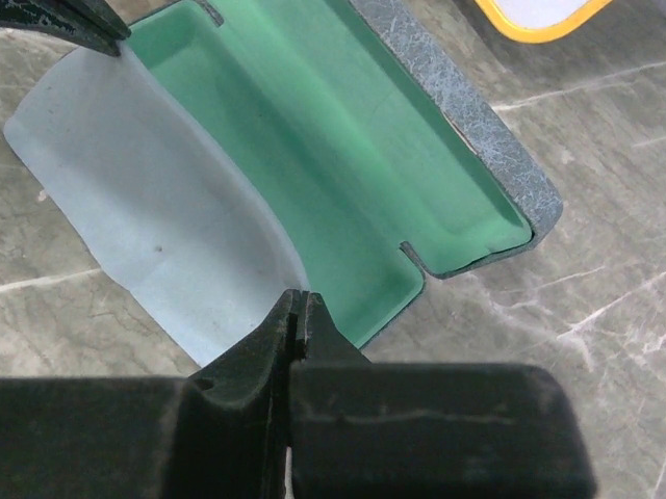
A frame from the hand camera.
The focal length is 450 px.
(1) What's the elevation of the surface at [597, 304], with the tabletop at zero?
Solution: 0.00 m
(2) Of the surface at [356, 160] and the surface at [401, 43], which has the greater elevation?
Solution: the surface at [401, 43]
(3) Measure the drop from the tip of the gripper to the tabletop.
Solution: 0.04 m
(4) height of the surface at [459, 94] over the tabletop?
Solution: 0.08 m
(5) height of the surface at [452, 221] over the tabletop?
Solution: 0.04 m
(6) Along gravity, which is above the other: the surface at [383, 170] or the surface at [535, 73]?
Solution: the surface at [383, 170]
